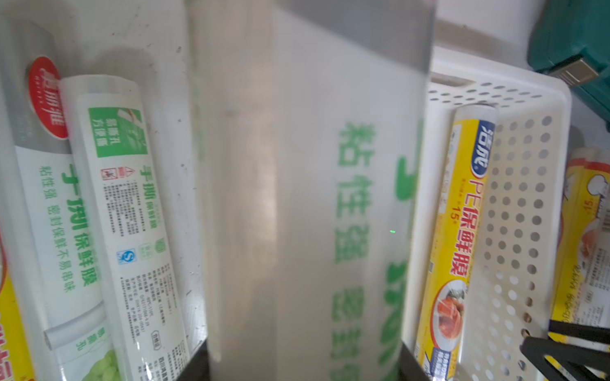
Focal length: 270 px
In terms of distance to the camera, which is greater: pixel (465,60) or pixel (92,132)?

pixel (465,60)

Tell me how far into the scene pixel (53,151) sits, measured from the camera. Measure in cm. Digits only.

18.0

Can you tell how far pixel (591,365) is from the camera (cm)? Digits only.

20.7

